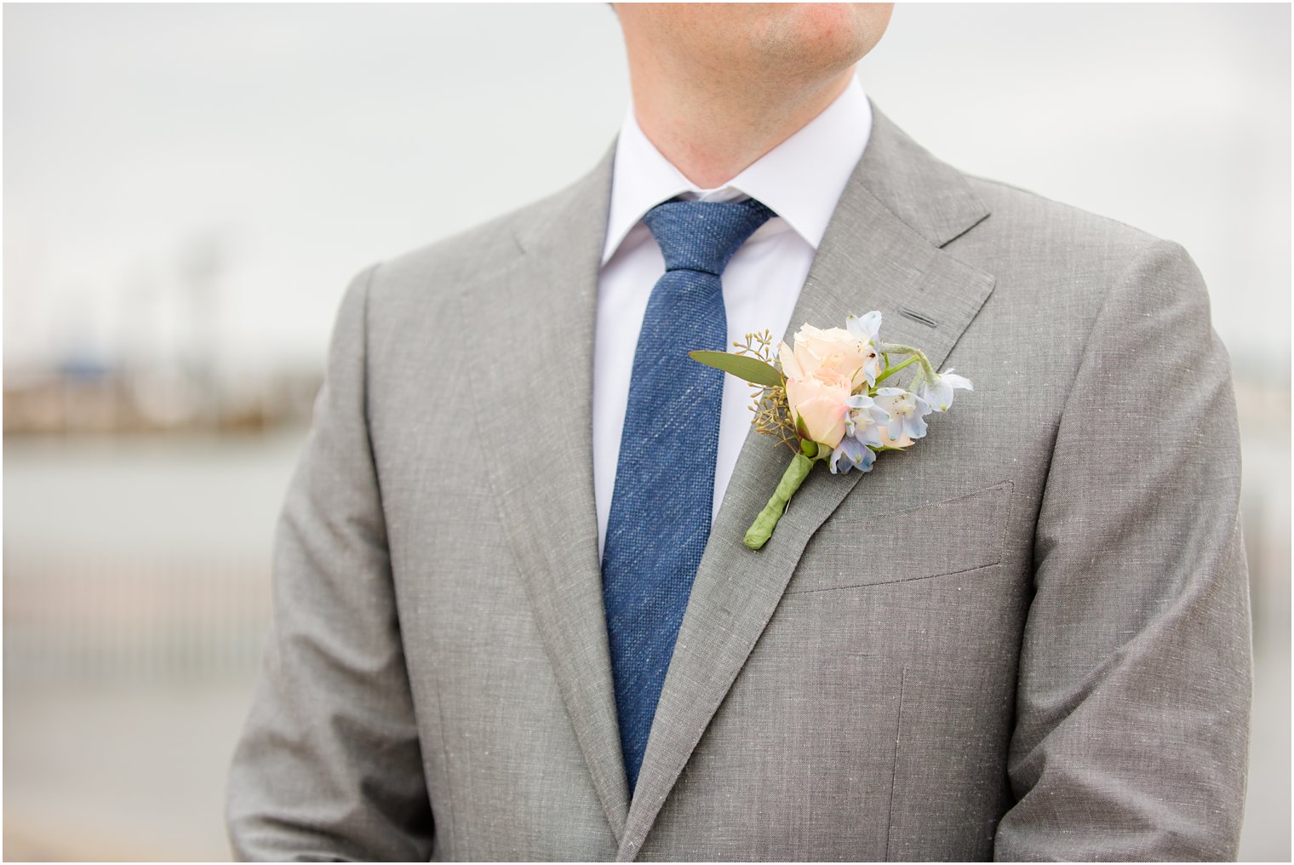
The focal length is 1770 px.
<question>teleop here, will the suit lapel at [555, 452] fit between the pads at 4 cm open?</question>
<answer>no</answer>
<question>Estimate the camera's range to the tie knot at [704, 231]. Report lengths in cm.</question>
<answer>99.7 cm</answer>
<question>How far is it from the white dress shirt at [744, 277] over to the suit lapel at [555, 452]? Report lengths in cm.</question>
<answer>14.7 cm</answer>
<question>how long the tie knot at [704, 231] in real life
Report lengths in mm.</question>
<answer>68 mm</answer>
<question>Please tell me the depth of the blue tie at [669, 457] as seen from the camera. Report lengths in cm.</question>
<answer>95.7 cm</answer>
